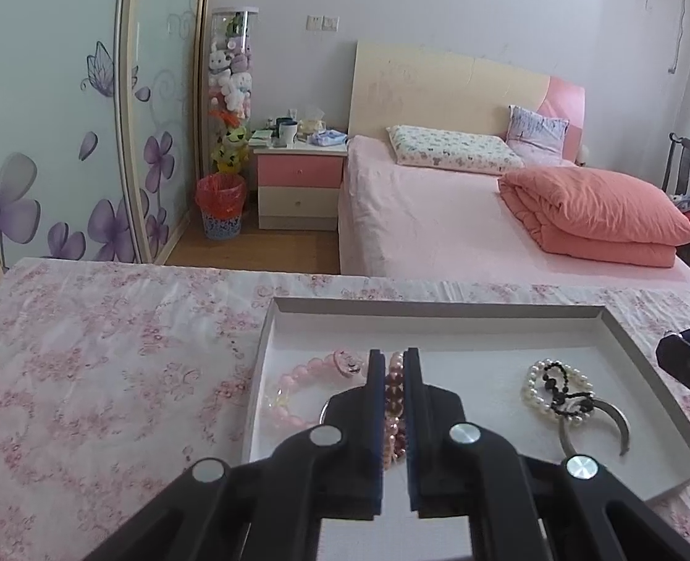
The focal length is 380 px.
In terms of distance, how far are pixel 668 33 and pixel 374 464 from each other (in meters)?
3.374

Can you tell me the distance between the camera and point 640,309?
1.232 feet

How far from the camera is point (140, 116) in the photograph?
1.278m

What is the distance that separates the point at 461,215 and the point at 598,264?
53.2 cm

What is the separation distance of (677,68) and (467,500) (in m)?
3.452

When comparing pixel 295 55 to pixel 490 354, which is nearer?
pixel 490 354

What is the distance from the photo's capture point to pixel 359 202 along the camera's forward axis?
4.522 feet

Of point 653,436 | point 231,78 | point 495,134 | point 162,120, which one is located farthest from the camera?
point 495,134

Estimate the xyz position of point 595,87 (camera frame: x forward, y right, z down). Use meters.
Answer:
(1.892, 1.645, -1.306)

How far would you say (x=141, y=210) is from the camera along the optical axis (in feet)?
4.591

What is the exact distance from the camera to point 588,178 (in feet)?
3.695

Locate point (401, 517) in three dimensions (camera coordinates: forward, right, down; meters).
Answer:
(0.191, 0.029, 0.140)

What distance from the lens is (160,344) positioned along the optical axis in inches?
11.65

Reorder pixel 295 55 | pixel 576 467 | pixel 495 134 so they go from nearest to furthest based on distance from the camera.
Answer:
pixel 576 467 < pixel 295 55 < pixel 495 134

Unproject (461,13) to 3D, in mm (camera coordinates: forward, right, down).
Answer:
(1686, 610, -1517)

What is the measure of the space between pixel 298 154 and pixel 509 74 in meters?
1.313

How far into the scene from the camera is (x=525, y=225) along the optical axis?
1.274m

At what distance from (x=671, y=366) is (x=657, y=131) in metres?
3.188

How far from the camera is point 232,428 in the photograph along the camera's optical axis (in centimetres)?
23.7

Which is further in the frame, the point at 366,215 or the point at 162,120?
the point at 162,120

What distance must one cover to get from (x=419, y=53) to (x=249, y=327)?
1.996 metres

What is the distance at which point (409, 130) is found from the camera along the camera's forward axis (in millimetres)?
1858

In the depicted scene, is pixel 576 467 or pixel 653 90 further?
pixel 653 90
